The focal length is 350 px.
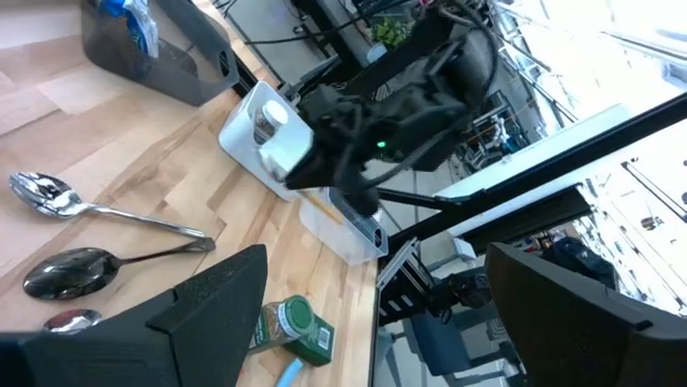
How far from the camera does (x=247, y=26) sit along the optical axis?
2.800 m

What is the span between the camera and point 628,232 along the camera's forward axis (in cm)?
400.7

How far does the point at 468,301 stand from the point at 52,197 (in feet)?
2.879

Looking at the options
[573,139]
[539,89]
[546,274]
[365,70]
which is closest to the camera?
[546,274]

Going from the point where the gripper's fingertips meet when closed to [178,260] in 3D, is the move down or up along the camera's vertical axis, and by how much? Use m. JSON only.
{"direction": "down", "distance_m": 0.058}

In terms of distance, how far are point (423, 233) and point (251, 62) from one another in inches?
22.06

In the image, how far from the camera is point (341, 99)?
38.5cm

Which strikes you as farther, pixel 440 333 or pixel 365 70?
pixel 440 333

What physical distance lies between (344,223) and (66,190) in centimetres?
42.7

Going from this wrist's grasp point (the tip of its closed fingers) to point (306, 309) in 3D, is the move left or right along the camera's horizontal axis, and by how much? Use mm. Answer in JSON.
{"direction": "left", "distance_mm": 56}

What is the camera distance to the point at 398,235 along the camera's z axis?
2.782 feet

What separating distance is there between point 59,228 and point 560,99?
516.8 centimetres

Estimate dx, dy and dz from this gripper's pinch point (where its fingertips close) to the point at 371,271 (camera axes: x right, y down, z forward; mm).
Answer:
(49, 153, 697)

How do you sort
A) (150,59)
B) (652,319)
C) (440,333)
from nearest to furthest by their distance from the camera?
(652,319) < (150,59) < (440,333)

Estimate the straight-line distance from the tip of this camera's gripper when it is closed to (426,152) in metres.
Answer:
0.262

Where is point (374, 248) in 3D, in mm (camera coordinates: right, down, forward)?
(55, 103, 693)

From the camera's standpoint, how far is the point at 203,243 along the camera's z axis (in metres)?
0.454

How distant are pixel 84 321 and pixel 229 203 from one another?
0.844ft

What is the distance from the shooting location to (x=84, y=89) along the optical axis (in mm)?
418

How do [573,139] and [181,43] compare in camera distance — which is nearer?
[181,43]

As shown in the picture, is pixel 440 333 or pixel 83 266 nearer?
pixel 83 266

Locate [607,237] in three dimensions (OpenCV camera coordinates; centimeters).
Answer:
(313.4, 48.3, 414.2)

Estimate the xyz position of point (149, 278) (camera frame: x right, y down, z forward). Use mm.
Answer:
(-216, 90, 378)

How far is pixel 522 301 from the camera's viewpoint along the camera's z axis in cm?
8.7

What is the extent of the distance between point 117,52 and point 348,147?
12.84 inches

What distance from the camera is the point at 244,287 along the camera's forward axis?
88 mm

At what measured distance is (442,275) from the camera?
6.534ft
